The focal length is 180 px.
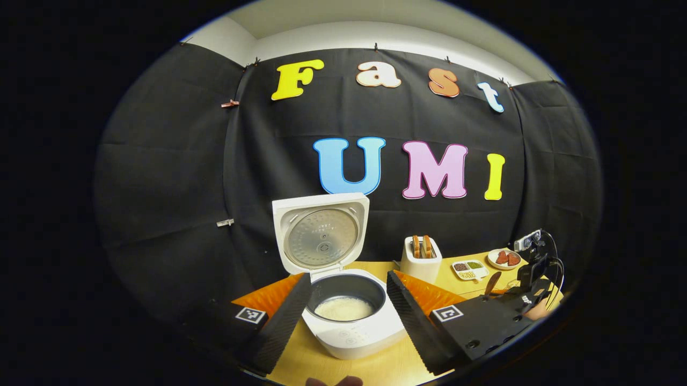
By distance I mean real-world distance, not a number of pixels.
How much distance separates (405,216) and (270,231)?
711 mm

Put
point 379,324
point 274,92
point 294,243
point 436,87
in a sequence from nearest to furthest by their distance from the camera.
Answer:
point 379,324, point 294,243, point 436,87, point 274,92

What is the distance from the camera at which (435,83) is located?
0.620m

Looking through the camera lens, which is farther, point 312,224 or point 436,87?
point 436,87

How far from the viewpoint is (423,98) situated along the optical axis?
0.650 m

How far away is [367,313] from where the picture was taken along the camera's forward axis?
1.249 feet

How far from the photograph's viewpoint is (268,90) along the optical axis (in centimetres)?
73.9

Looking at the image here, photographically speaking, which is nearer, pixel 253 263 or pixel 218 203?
pixel 218 203

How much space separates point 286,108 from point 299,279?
2.986ft

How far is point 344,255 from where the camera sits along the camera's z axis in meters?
0.485

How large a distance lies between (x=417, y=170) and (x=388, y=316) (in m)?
0.661

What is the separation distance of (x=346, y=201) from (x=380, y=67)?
0.856m

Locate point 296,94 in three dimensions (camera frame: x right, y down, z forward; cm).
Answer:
(-25.9, -62.4, 74.5)

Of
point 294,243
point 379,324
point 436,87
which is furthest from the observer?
point 436,87

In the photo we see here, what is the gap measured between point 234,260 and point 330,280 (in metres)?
0.691

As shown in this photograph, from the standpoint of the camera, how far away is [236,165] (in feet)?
2.618

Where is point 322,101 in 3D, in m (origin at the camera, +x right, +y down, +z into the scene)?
(-0.110, -0.539, 0.735)

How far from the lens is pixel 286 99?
2.441 ft

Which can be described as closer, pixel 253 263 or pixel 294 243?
pixel 294 243

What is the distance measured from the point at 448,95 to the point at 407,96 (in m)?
0.242

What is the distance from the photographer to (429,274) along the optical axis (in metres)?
0.479

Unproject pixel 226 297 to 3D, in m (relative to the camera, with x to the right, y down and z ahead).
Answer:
(-0.665, 0.649, 0.621)

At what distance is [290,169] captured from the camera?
814 mm
